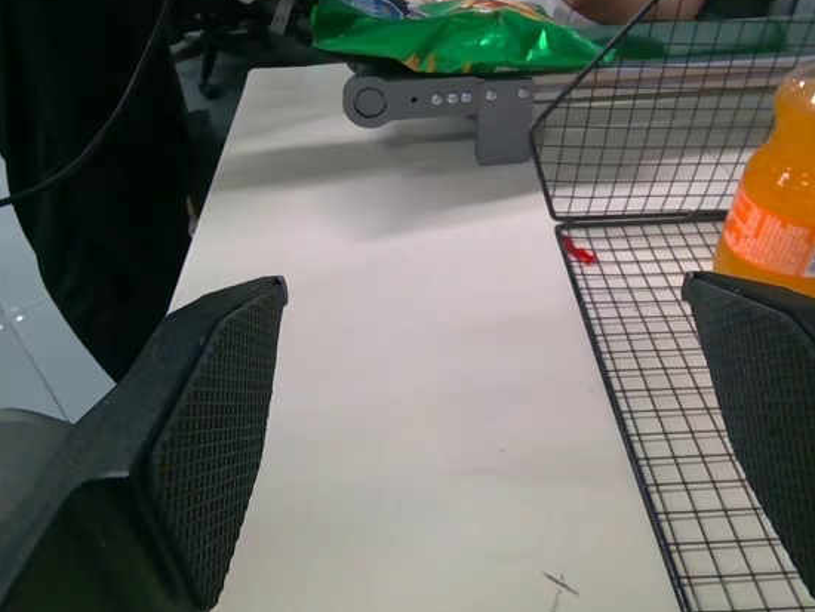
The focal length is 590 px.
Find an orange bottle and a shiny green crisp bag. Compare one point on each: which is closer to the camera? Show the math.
Orange bottle: at (811, 184), depth ≈ 27.0 cm
Shiny green crisp bag: at (474, 36), depth ≈ 38.9 cm
Compare the depths: 27.0 < 38.9
Closer: orange bottle
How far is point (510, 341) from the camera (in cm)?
30.8
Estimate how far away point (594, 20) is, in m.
0.804
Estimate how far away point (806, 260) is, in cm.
29.2
